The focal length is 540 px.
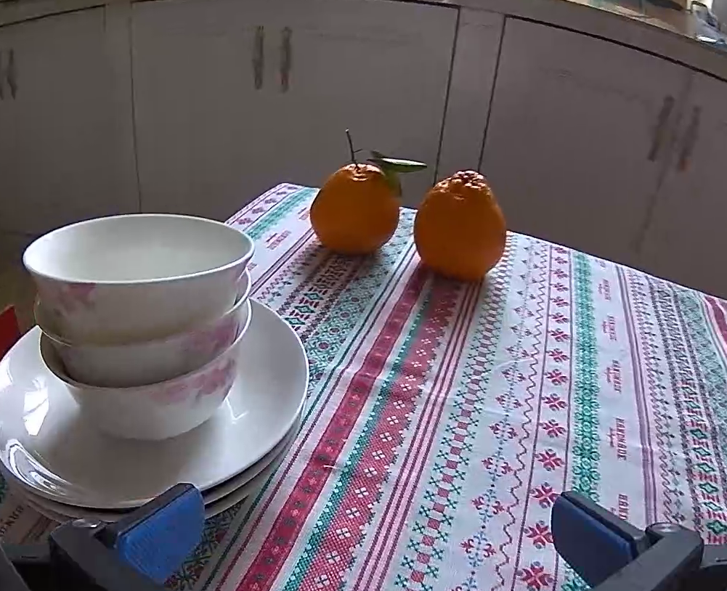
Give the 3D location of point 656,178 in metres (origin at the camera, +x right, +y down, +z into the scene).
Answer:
(0.598, -0.260, 0.984)

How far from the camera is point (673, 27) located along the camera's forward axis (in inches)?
44.79

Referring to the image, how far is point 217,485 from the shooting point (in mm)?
218

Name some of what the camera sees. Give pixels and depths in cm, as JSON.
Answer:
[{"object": "patterned cloth", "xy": [471, 392], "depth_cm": 34.8}]

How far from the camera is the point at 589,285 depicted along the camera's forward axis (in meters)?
0.501

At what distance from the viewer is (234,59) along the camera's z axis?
1086 millimetres

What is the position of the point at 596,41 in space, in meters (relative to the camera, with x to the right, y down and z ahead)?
(0.435, -0.503, 0.890)

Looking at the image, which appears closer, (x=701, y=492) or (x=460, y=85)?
(x=701, y=492)

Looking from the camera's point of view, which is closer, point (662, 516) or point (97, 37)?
point (662, 516)

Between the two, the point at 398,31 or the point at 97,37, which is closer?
the point at 398,31

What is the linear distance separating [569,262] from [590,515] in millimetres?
463

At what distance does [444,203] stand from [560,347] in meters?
0.150

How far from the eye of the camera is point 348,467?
0.286 m

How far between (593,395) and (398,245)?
241mm

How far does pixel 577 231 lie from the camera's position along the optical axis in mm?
1095

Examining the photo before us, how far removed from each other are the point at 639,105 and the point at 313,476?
0.986 metres

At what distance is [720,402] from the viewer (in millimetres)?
363

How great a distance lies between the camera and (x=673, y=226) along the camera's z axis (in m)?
1.020
